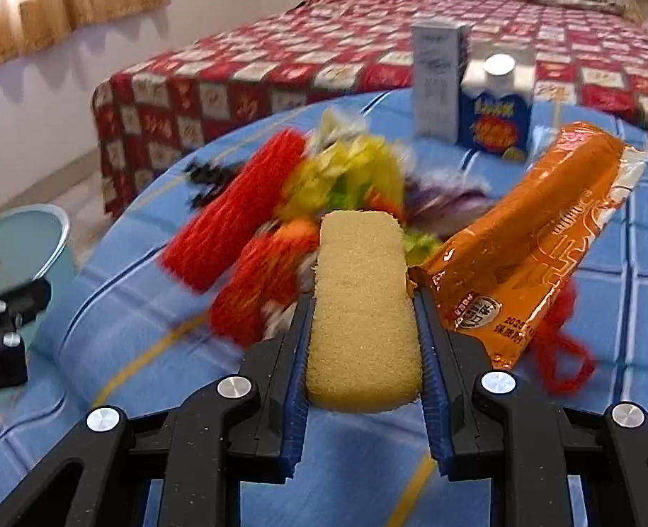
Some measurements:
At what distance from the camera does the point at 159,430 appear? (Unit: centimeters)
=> 7.6 centimeters
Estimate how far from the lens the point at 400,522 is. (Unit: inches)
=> 6.1 inches
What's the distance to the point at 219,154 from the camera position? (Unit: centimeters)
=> 45.7 centimeters
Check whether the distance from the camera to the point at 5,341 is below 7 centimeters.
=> Nope
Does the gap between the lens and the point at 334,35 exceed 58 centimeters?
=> Yep
